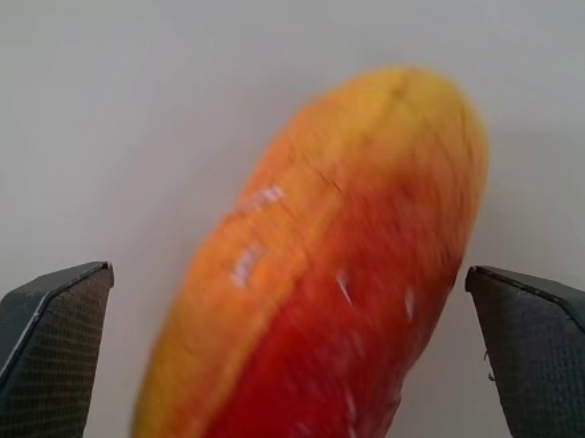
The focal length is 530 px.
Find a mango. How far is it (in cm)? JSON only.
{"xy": [319, 320], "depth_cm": 7.8}
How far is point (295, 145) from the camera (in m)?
0.094
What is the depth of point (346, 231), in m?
0.084
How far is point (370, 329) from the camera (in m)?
0.081
